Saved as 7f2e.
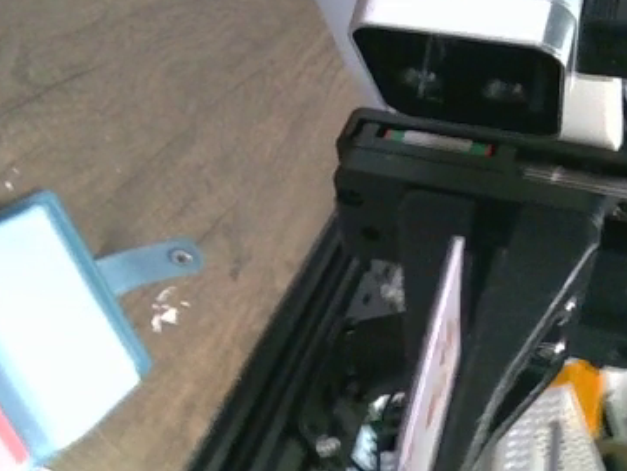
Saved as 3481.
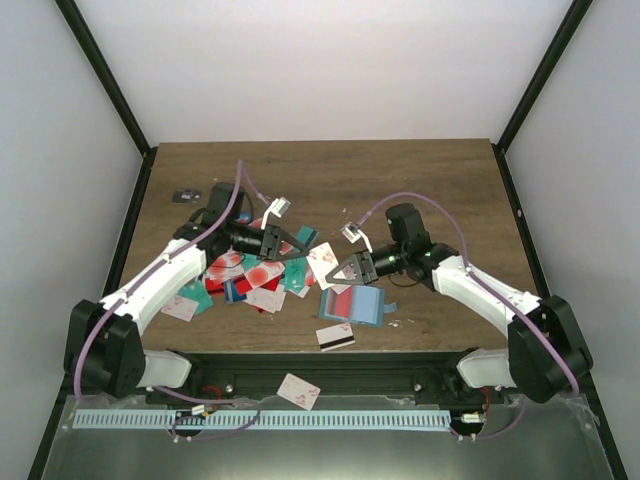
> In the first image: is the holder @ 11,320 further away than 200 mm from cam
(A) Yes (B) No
A
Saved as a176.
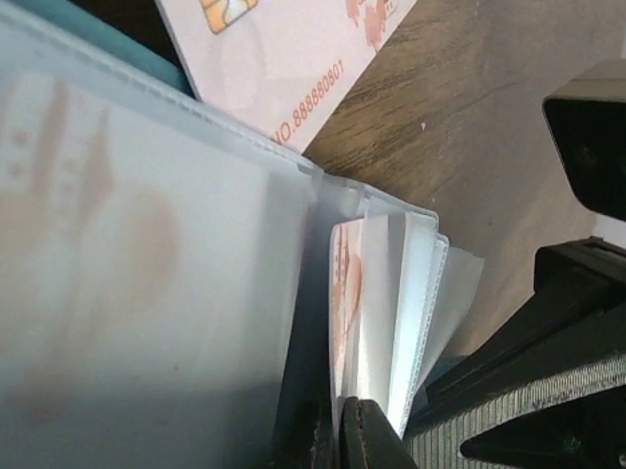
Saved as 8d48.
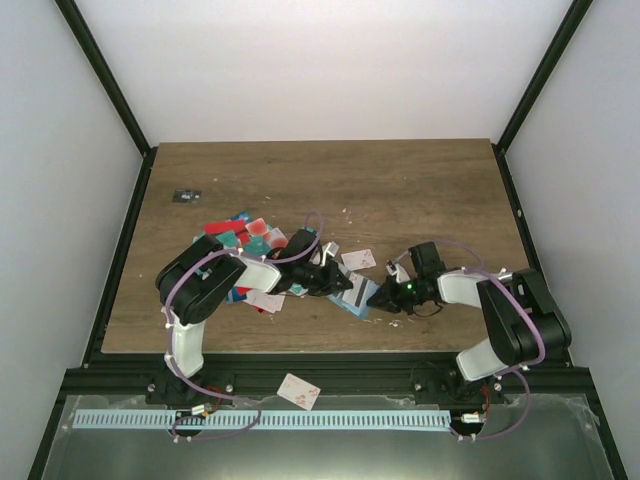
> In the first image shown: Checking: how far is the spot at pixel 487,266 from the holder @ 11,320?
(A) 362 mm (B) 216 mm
B
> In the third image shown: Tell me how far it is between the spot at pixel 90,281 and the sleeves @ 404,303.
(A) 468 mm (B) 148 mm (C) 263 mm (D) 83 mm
D
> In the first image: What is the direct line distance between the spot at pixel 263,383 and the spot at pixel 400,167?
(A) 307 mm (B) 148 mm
A
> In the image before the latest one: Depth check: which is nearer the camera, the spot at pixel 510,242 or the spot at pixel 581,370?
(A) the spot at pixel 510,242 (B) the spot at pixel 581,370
B
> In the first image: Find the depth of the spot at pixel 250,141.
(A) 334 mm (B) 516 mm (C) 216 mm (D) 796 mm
B
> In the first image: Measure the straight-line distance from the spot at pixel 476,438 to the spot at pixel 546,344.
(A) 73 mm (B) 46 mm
B
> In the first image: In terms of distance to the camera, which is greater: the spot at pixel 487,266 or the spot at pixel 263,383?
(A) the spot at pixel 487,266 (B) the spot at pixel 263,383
B
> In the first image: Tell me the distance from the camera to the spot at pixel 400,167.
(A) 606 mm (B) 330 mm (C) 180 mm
C
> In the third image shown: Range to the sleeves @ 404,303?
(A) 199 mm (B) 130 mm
B
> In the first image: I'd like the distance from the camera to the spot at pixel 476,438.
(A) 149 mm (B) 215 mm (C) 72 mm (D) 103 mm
A
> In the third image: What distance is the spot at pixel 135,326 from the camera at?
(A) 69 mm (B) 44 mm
A
